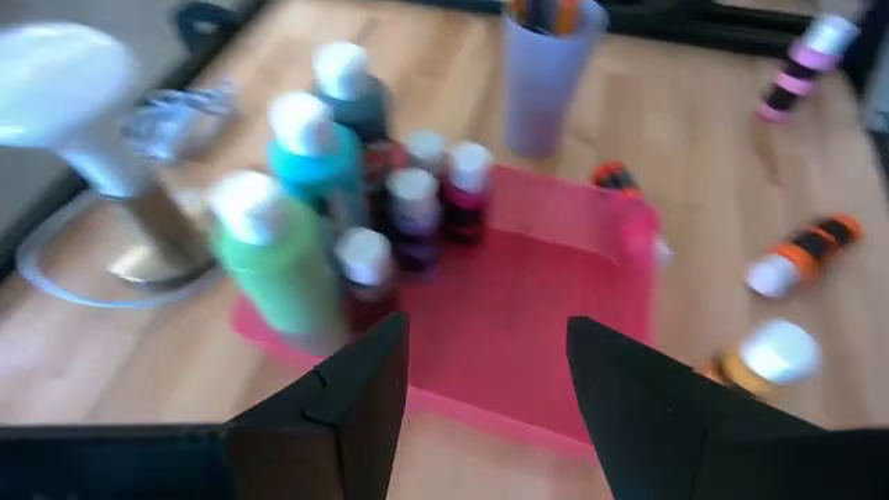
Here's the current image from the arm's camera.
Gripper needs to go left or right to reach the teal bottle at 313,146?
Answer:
Left, I think.
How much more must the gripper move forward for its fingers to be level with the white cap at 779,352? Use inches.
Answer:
It's 4.2 inches.
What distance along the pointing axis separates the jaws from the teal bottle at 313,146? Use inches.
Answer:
5.9 inches from the fingertips.
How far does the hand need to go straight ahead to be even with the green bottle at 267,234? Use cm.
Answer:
The green bottle at 267,234 is 10.3 centimeters ahead.
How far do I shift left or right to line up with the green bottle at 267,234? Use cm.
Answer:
For the green bottle at 267,234: 9.5 centimeters left.
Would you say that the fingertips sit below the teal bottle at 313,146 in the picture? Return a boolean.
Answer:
True.
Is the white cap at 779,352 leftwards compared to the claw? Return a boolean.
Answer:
False
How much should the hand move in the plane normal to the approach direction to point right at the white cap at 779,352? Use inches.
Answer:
Move the gripper 6.4 inches right and 2.8 inches down.
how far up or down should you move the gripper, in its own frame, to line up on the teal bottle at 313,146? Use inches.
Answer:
You'd move 1.1 inches up.
